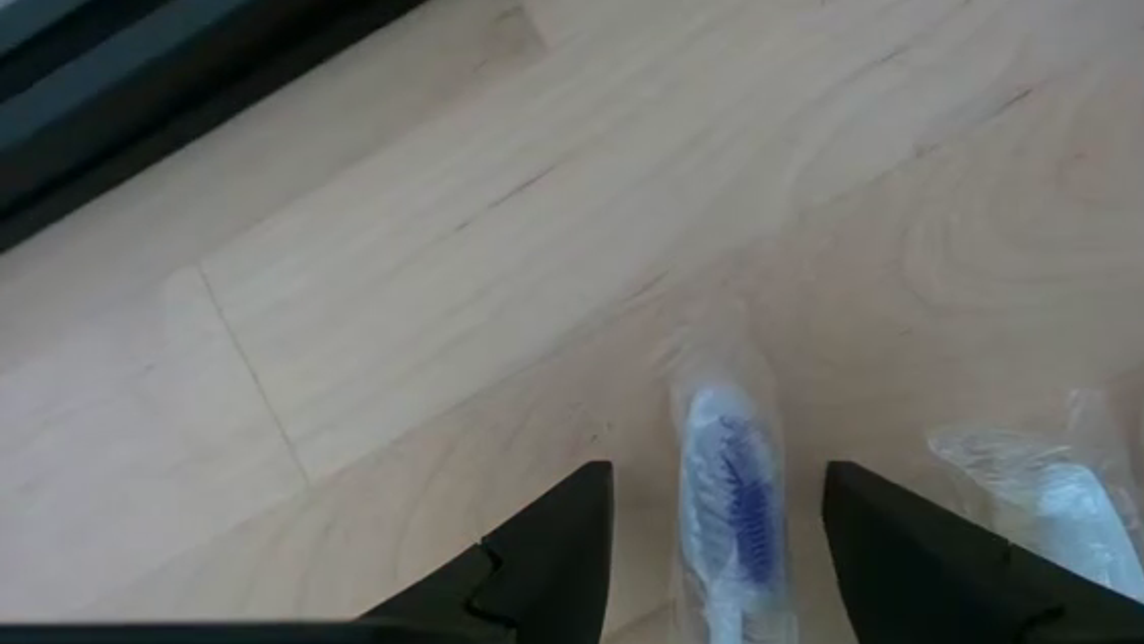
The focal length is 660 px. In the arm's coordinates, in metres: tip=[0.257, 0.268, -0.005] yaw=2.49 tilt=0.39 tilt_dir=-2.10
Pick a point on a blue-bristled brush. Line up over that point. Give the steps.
Blue-bristled brush: pixel (736, 529)
Where the gripper would land: (716, 482)
Offset right in the picture ≈ 0.003 m
Offset up in the picture ≈ -0.008 m
Picture right, in the arm's axes = (cos(yaw), sin(yaw)) = (cos(2.49), sin(2.49)) = (-0.795, 0.606)
Picture up, in the arm's axes = (-sin(yaw), cos(yaw)) = (-0.606, -0.795)
Move = offset right × picture right + offset up × picture up = 0.003 × (-0.795, 0.606) + (-0.008) × (-0.606, -0.795) = (0.002, 0.008) m
New position = tip + move = (0.257, 0.268) + (0.002, 0.008) = (0.259, 0.276) m
Distance to move = √(0.002² + 0.008²) = 0.008 m
Already lined up (within 0.02 m)? 0.008 < 0.02, so yes
